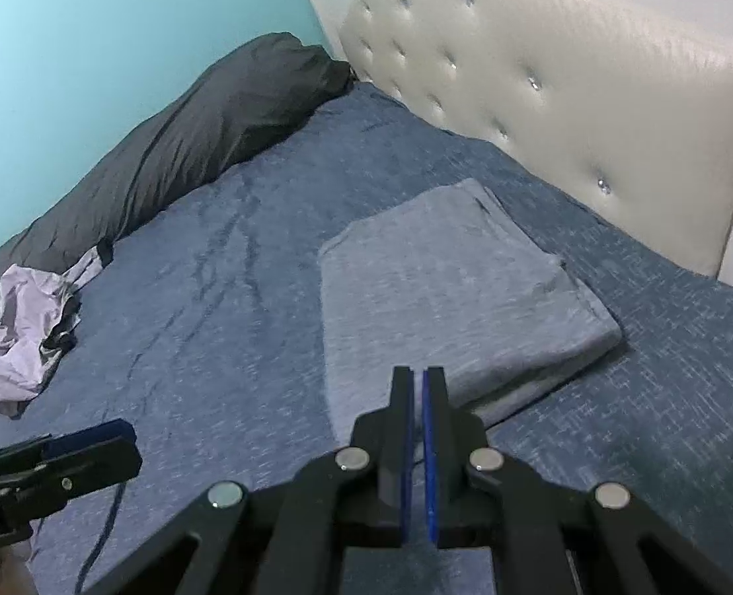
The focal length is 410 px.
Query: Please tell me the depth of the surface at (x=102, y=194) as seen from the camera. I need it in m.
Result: 0.94 m.
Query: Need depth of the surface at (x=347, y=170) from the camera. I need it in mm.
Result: 699 mm.
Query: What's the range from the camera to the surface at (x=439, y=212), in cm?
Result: 43 cm.
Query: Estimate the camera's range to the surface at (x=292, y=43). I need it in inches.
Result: 34 in.
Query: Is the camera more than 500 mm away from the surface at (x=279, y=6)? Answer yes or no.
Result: Yes.
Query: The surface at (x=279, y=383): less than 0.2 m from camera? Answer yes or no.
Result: No.
